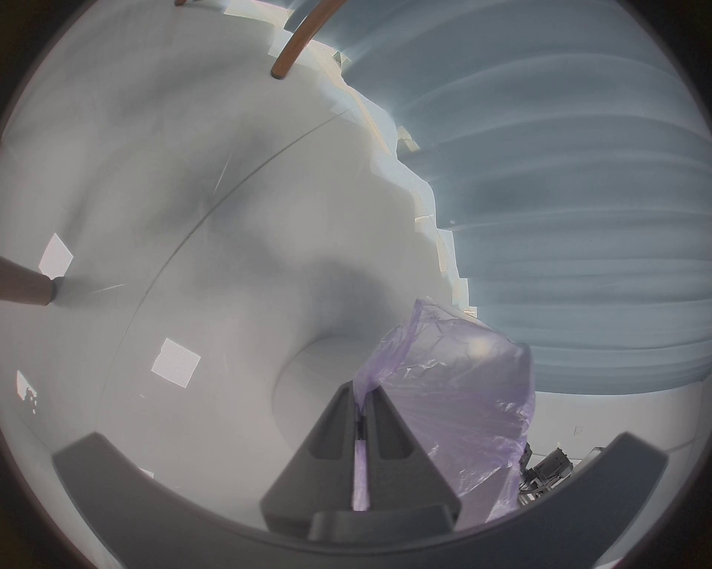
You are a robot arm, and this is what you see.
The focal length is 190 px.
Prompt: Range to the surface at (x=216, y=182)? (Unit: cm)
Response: Approximately 17.3 centimetres

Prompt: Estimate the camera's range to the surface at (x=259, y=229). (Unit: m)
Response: Approximately 0.213 metres

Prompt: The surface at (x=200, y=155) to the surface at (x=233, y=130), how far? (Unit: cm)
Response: Approximately 5.9 centimetres

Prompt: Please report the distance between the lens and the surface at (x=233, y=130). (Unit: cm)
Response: Approximately 17.8 centimetres

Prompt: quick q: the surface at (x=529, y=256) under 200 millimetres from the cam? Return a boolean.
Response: False

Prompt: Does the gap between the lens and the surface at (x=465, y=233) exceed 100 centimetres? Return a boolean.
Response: False

